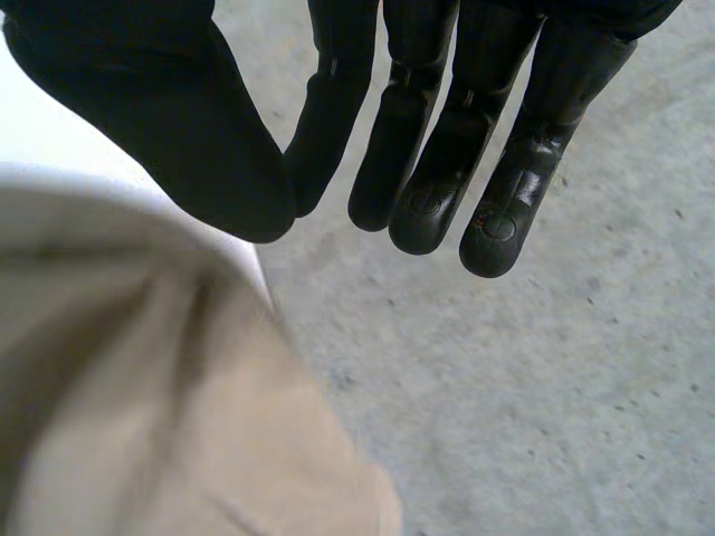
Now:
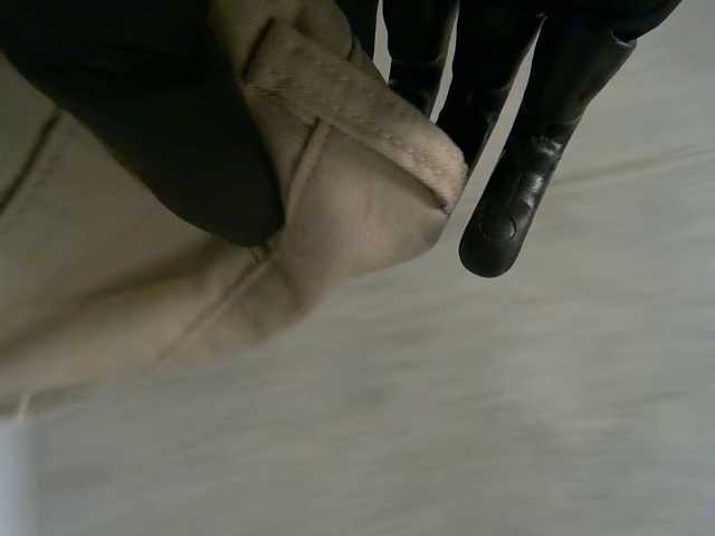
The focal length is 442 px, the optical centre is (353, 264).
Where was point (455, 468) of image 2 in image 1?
[676, 350]
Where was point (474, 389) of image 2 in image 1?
[686, 270]
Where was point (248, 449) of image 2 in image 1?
[462, 351]
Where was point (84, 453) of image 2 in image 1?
[331, 366]
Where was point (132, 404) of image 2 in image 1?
[358, 325]
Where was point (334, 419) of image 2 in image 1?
[537, 316]
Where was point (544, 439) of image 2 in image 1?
out of view
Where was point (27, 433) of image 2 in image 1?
[288, 355]
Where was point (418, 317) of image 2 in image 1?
[608, 209]
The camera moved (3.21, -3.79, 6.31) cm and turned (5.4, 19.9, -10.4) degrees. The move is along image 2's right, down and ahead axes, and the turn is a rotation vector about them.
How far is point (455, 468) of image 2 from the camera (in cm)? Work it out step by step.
Same point in image 1: (676, 350)
Lens distortion: small
Corrected for the turn = (676, 350) rotated by (-5.4, -19.9, 10.4) degrees = (467, 414)
Disparity in y = 414 - 468 = -54 px
Pixels from centre = 414 - 264 = 150 px
Depth = (focal length * move down - pixels from centre * move ahead) / disparity = (442 * (-3.79) - 150 * 6.31) / (-54) = (-1675.18 - 946.5) / (-54) = -2621.68 / (-54) = 48.5 cm
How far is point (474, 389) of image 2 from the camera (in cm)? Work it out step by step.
Same point in image 1: (686, 270)
Lens distortion: small
Corrected for the turn = (686, 270) rotated by (-5.4, -19.9, 10.4) degrees = (483, 346)
Disparity in y = 346 - 389 = -43 px
Pixels from centre = 346 - 264 = 82 px
Depth = (focal length * move down - pixels from centre * move ahead) / disparity = (442 * (-3.79) - 82 * 6.31) / (-43) = (-1675.18 - 517.42) / (-43) = -2192.6 / (-43) = 51.0 cm
